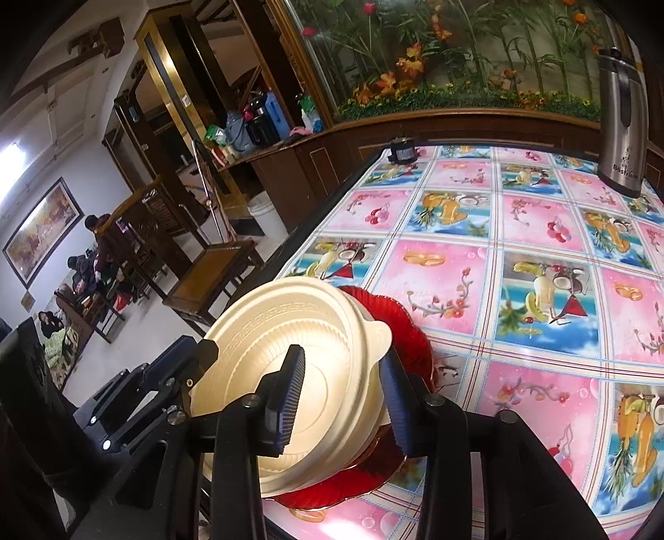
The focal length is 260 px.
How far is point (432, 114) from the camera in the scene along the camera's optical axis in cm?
97.2

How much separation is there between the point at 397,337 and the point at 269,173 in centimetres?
165.4

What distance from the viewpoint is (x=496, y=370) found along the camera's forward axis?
185 millimetres

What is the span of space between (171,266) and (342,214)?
1.05m

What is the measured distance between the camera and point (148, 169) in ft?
8.14

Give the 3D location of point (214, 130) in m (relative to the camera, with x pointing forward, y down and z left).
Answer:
(1.517, -1.188, 0.948)

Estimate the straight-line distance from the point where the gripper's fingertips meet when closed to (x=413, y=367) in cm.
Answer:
7.9

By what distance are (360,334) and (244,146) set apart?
6.048 feet

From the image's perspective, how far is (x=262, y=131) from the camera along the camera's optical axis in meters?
1.41

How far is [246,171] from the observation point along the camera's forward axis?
1.90 metres

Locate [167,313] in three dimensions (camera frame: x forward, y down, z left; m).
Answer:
(1.939, 0.253, 1.556)

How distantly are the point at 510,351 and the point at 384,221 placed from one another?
0.897ft

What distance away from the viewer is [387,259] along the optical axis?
32.9cm

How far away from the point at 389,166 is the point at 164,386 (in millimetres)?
596

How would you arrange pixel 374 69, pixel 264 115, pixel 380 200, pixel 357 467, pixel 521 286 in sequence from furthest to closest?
pixel 264 115 > pixel 374 69 > pixel 380 200 > pixel 521 286 > pixel 357 467

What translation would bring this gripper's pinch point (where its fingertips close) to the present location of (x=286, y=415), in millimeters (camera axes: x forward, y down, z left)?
(-57, 4, 18)

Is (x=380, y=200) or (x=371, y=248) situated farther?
(x=380, y=200)

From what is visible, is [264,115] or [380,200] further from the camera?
[264,115]

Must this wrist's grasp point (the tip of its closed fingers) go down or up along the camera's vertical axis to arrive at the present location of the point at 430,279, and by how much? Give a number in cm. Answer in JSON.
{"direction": "up", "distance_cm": 4.4}

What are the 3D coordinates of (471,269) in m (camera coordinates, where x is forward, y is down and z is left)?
(0.269, -0.019, -0.155)

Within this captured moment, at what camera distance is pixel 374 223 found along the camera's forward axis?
0.40 meters

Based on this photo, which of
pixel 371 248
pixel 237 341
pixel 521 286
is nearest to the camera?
pixel 237 341

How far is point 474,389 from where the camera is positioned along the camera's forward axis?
7.16 inches

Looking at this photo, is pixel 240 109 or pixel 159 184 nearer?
pixel 159 184

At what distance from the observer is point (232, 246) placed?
116.0 cm

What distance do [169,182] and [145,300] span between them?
1.63 metres

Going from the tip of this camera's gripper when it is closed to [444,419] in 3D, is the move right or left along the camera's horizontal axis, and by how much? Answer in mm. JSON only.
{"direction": "right", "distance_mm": 30}
